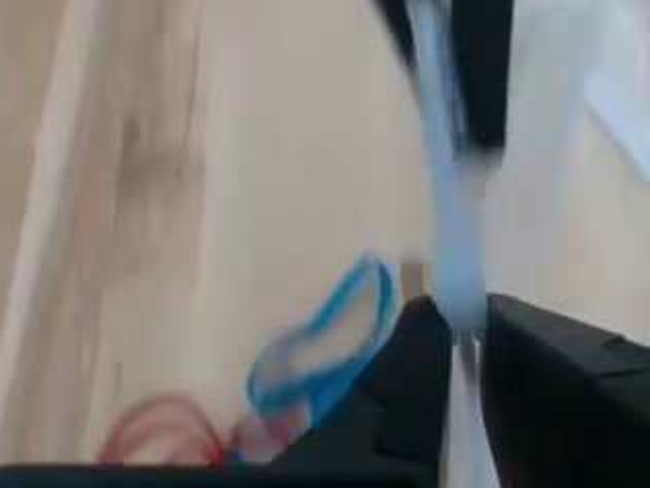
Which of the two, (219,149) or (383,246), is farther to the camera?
(219,149)

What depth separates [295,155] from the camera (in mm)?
323

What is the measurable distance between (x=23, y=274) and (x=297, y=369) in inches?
5.40

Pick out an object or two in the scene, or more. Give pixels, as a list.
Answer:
- blue band (328,346)

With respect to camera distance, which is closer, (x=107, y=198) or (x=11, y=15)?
(x=107, y=198)

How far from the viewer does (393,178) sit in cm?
31.0

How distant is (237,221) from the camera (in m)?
0.314

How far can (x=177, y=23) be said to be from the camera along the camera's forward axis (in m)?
0.367

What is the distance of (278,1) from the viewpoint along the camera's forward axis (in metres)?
0.364

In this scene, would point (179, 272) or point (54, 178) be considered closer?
point (179, 272)

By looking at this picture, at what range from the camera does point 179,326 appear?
0.297 m

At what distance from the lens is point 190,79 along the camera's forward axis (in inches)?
13.82

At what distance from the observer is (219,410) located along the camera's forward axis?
28.0cm

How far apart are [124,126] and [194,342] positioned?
122 mm

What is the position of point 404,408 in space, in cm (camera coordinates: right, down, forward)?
(0.8, 1.7, 6.9)

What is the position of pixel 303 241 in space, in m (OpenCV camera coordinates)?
(-0.009, -0.001, 0.304)

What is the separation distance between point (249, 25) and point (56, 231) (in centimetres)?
14.4

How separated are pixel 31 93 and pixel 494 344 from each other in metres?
0.339
